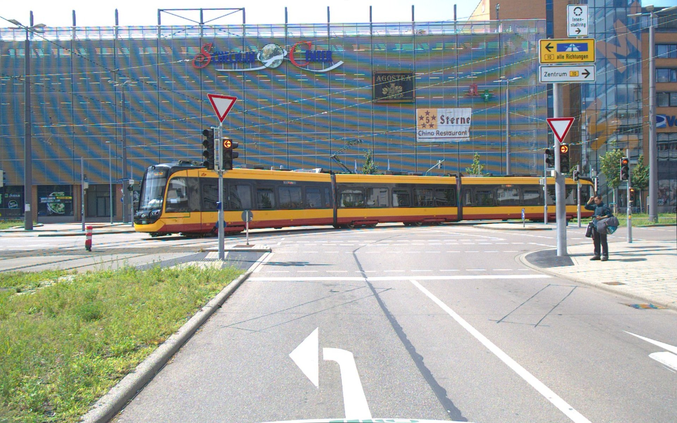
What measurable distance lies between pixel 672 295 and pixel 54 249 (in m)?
20.9

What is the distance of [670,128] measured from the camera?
77.7 m

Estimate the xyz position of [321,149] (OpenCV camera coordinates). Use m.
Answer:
(-2.84, -6.97, 71.51)

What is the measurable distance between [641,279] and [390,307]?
5693mm

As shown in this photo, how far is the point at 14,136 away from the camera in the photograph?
71.8 metres

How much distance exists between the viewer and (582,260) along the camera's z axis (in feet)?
50.7

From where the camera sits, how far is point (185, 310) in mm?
7621

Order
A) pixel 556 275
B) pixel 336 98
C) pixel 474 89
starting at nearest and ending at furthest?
pixel 556 275 → pixel 474 89 → pixel 336 98

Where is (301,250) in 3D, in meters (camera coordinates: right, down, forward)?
(-1.45, 1.38, 19.35)

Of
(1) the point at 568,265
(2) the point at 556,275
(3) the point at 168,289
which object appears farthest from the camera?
(1) the point at 568,265

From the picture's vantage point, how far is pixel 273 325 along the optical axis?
292 inches

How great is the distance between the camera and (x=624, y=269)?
13.1 meters

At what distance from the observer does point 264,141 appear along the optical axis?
7143cm

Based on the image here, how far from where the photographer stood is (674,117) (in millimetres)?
77641

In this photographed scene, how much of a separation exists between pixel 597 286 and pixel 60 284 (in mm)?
10329

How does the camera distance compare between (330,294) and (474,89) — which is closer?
(330,294)

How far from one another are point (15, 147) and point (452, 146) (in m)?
54.9

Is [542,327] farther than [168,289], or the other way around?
[168,289]

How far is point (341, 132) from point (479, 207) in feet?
107

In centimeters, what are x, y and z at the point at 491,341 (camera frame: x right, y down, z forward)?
(171, 148, 661)

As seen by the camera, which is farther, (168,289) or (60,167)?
(60,167)

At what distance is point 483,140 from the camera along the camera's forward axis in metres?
71.6

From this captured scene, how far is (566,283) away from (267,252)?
9711mm
